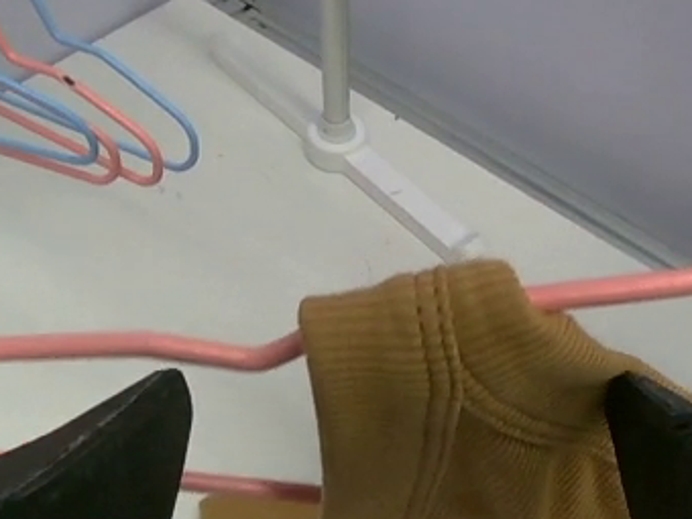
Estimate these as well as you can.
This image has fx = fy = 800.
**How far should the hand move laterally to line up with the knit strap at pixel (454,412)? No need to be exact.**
Right: 0.01 metres

